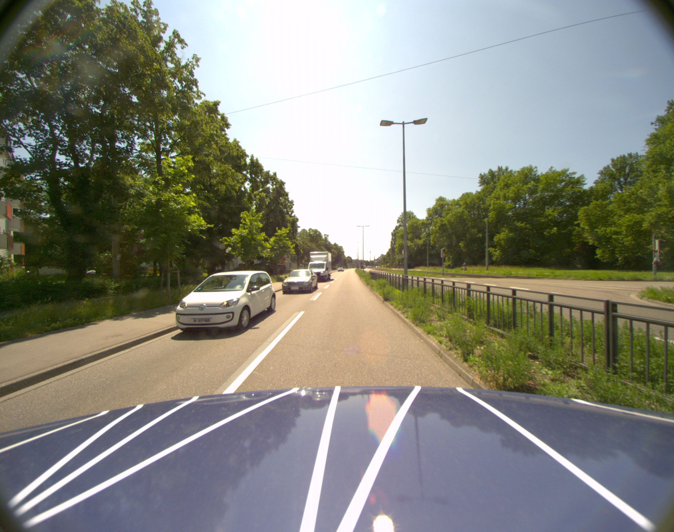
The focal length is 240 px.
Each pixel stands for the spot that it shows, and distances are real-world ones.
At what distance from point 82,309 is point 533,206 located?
76.1 meters

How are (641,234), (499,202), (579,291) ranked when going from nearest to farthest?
(579,291)
(641,234)
(499,202)

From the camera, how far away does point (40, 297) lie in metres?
8.97

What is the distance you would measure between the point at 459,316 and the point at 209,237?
26.9 metres

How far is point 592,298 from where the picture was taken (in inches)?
433

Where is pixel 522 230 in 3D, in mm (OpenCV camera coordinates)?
(39281, -8210, 50458)

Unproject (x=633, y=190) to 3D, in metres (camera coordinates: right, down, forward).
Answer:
(43.41, -11.47, 34.84)

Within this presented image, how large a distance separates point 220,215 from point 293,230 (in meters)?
15.8

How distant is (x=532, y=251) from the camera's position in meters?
50.1

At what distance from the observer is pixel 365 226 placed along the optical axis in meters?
42.4

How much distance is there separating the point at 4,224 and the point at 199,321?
34.8 m

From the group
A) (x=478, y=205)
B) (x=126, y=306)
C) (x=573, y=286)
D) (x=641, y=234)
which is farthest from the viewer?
(x=478, y=205)

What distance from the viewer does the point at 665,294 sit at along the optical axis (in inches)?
388

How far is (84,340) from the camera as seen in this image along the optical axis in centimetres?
531

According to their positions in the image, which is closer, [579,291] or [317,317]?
[317,317]

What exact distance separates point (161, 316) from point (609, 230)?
51284 mm

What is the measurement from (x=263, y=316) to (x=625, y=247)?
55.6 meters

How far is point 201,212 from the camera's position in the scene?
19.6 metres

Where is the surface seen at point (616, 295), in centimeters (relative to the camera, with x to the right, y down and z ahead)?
(1355, 132, 1152)

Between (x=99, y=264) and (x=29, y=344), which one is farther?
(x=99, y=264)

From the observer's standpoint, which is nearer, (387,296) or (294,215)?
(387,296)

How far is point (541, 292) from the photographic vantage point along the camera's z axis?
13.6 metres

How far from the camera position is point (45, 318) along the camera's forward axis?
6167mm
